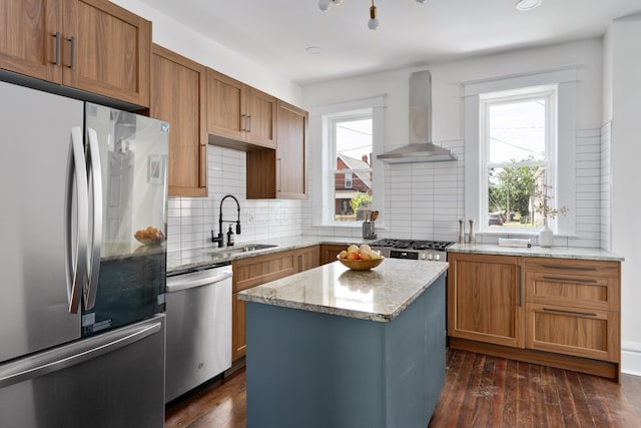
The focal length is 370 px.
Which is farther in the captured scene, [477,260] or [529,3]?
[477,260]

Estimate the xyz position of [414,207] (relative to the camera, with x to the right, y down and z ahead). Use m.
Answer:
(1.06, -0.07, 4.21)

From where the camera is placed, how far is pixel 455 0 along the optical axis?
2.80 meters

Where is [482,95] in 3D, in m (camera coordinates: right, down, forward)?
(1.69, -1.24, 3.90)

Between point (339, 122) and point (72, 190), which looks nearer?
point (72, 190)

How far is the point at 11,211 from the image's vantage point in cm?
140

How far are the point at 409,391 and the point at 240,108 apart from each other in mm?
2608

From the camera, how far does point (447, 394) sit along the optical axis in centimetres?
262

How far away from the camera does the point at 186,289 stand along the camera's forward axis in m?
2.38

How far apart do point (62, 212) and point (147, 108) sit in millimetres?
943

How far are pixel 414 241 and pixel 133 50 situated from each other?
122 inches

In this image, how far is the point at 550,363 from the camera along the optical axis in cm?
310

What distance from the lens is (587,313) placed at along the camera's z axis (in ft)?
9.62

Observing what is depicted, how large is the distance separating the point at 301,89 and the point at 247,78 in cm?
104

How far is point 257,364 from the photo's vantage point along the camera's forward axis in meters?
1.68

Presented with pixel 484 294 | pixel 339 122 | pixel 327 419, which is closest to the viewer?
pixel 327 419

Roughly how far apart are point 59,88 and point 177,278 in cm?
122

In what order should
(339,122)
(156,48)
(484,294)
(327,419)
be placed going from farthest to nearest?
(339,122) → (484,294) → (156,48) → (327,419)

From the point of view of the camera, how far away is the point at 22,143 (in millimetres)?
1420

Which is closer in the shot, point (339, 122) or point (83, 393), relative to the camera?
point (83, 393)

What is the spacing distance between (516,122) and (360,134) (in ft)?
5.71

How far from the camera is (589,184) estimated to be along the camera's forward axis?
11.4ft

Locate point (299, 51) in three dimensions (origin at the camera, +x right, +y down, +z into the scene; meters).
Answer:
(-0.21, -1.65, 3.78)
